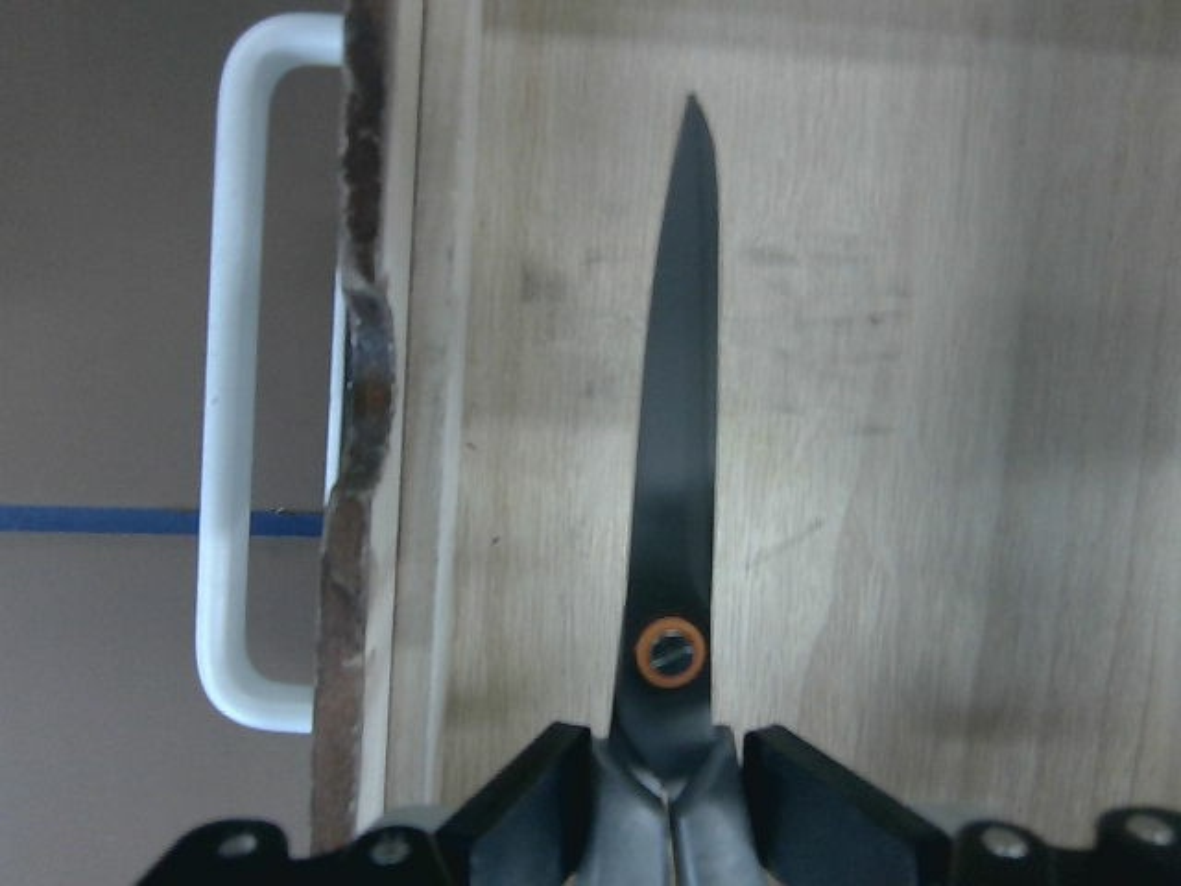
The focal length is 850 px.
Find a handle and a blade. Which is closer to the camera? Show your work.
Handle: at (281, 45), depth: about 19.6 cm
Blade: at (661, 728), depth: about 13.4 cm
Compare the depths: 13.4 < 19.6
Answer: blade
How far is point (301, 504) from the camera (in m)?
0.340
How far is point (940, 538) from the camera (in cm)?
25.1
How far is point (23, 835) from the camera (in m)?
0.331
